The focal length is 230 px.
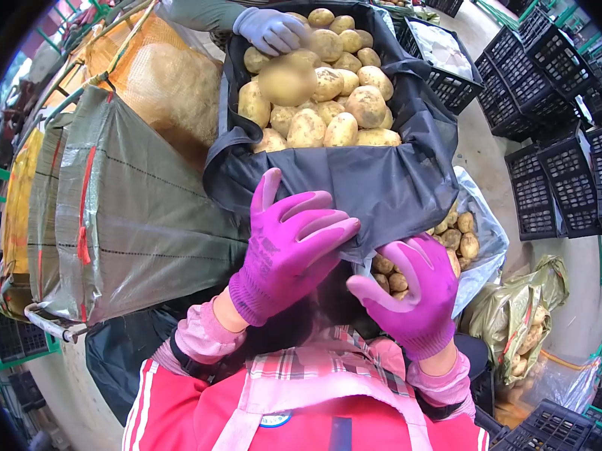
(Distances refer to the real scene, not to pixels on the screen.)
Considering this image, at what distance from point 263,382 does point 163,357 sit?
0.529 feet

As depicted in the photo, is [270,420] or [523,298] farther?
[523,298]

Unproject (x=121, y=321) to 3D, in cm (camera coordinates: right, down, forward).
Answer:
(-61.8, 30.6, 55.8)

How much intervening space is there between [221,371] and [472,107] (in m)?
1.618

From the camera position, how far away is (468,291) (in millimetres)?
540

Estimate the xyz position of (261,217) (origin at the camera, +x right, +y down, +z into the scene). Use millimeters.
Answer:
(-40, -8, 232)

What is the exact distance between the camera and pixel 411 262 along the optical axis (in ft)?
0.587

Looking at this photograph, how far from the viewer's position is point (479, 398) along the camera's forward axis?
544 mm

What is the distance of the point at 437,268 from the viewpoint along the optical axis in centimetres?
17.9

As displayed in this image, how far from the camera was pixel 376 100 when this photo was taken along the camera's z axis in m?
0.329

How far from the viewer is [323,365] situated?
244mm

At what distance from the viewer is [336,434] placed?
6.13 inches

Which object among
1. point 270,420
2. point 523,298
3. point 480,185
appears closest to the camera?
point 270,420

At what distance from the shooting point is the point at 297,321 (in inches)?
18.71

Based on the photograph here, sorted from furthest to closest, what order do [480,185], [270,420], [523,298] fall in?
[480,185], [523,298], [270,420]

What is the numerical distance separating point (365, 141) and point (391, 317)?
0.287 m

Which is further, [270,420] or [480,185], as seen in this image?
[480,185]

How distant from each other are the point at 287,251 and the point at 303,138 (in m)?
0.213

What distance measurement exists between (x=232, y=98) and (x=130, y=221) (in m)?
0.252

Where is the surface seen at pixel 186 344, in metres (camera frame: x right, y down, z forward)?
(-0.154, 0.152, 0.247)

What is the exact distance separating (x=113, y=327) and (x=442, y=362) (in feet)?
3.043

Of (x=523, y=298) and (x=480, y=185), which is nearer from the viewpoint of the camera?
(x=523, y=298)

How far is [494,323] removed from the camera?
468mm
